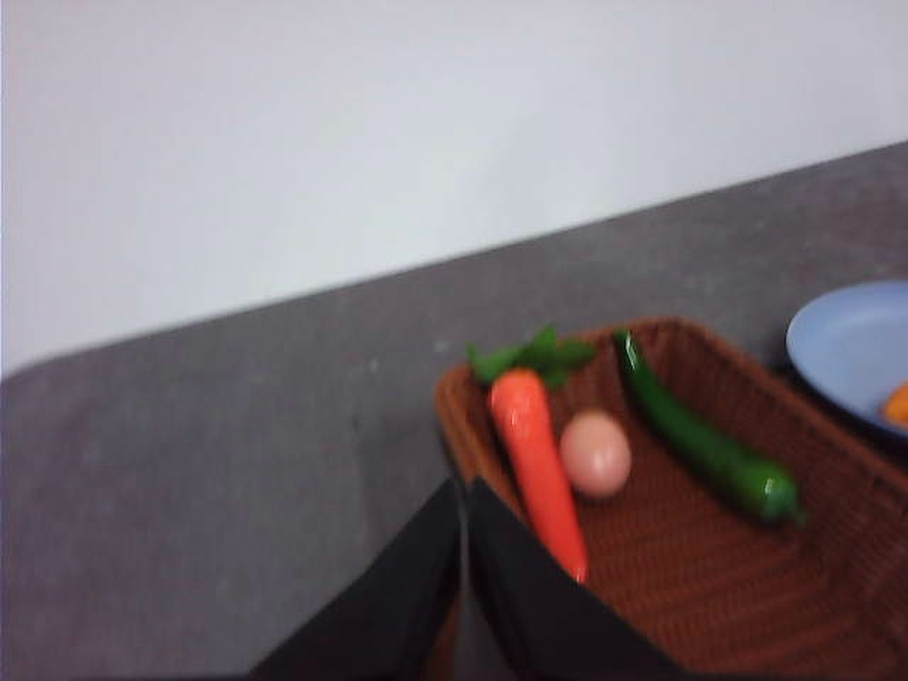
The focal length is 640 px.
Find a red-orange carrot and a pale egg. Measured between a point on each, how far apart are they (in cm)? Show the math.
Red-orange carrot: at (539, 470), depth ≈ 37.4 cm
Pale egg: at (595, 451), depth ≈ 38.0 cm
Gap in the image plane ≈ 3.5 cm
Depth gap = 38.0 − 37.4 = 0.6 cm
Straight-line distance = √(gap in the image plane² + depth gap²) = √(3.5² + 0.6²) = 3.6 cm
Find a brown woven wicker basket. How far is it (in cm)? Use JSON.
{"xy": [795, 598], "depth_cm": 32.1}
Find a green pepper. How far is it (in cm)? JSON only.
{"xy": [702, 451], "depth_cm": 38.3}
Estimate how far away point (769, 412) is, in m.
0.381
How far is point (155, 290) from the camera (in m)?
0.708
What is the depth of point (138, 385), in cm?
62.9
